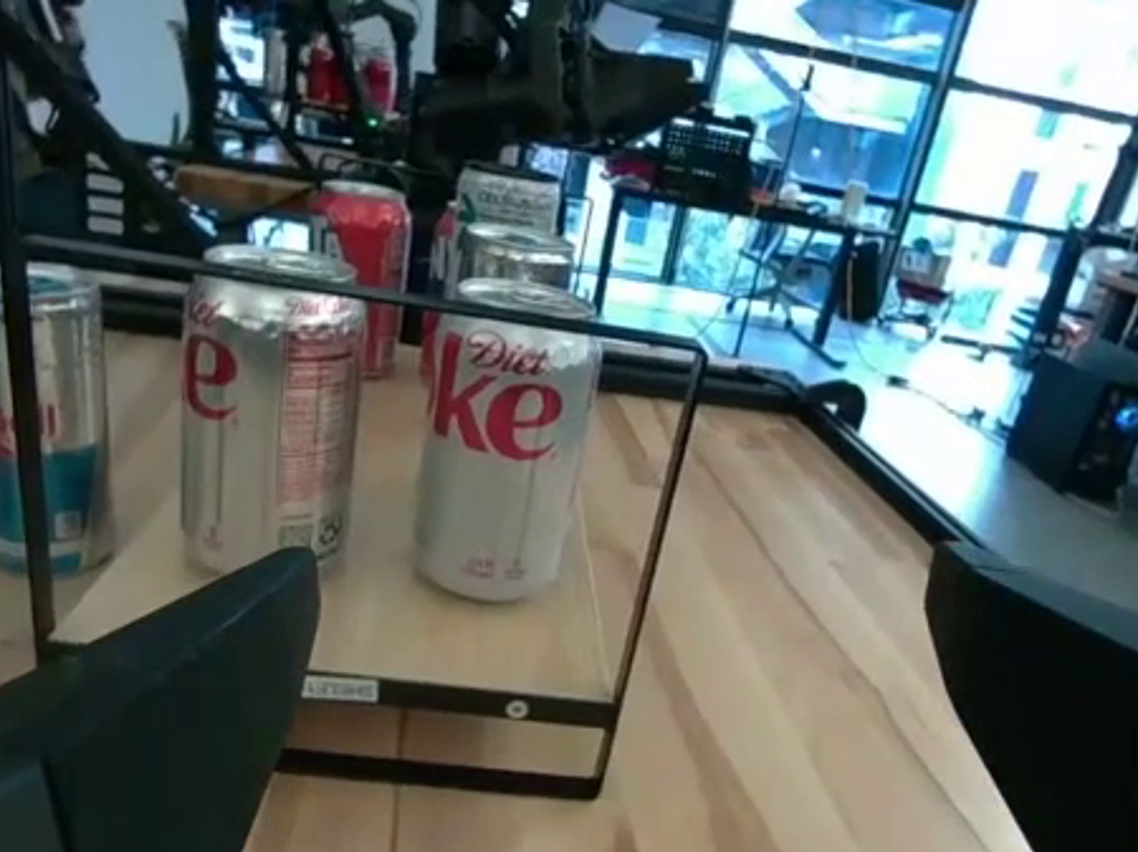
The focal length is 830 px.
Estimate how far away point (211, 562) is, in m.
0.32
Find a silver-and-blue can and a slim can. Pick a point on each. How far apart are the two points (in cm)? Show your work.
Silver-and-blue can: pixel (67, 302), depth: about 34.1 cm
Slim can: pixel (269, 337), depth: about 28.1 cm
Gap in the image plane: about 10.9 cm
Depth gap = 34.1 - 28.1 = 6.0 cm
Distance = sqrt(gap in the image plane^2 + depth gap^2) = sqrt(10.9^2 + 6.0^2) = 12.4 cm
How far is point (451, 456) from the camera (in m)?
0.32
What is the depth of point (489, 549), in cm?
33.1
